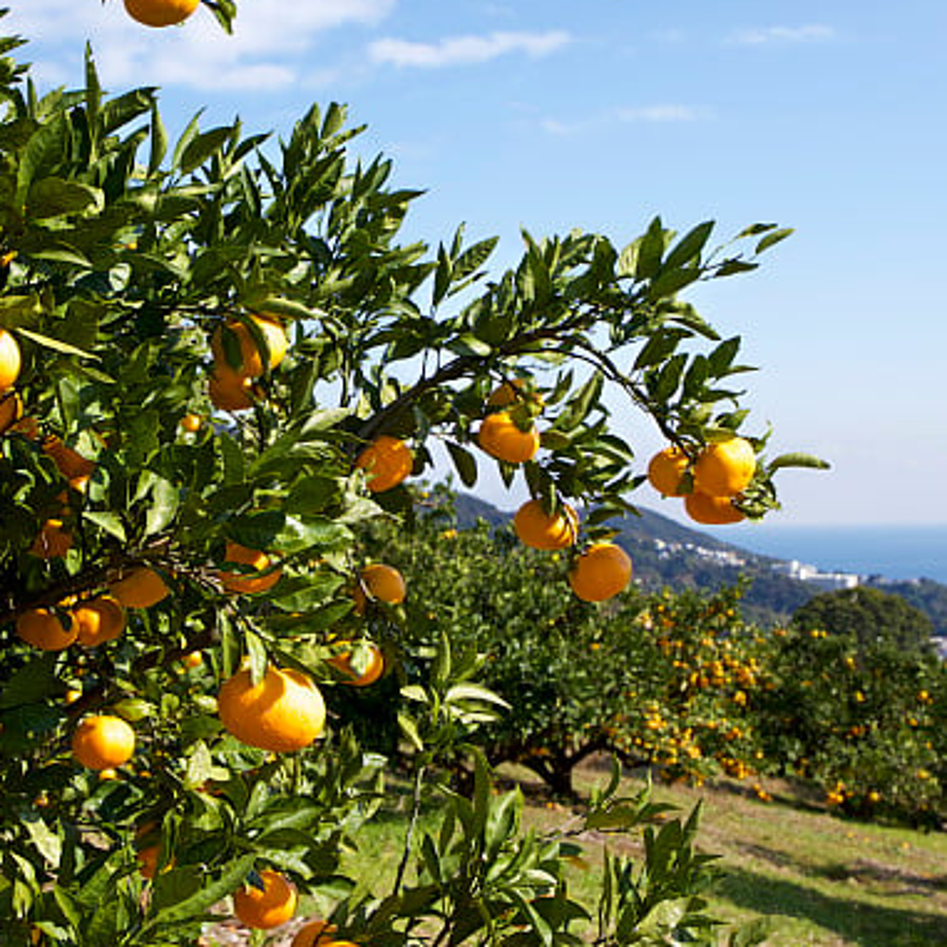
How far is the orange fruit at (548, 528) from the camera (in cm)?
264.8
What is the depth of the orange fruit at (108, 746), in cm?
225.2
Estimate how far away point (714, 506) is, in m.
2.482
